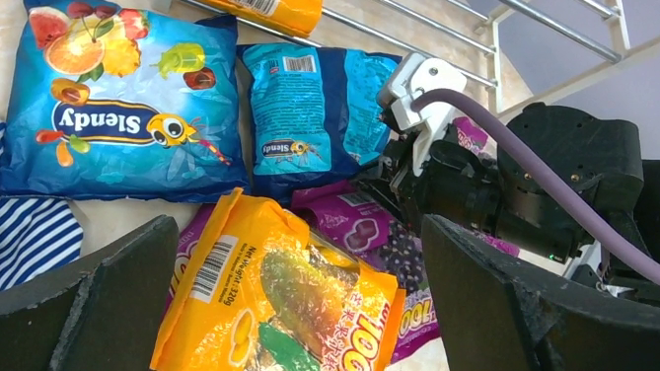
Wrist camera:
Q: How far forward until the jaws are level with the orange candy bag at pixel (278, 332)? Roughly is fine.
A: 0.02 m
Q: find the forward offset of the purple candy bag at pixel (339, 210) from the fingertips along the gripper's pointing direction
Roughly is fine.
A: 0.15 m
Q: Relative to my gripper, is the purple candy bag at pixel (339, 210) on the left or the right?
A: right
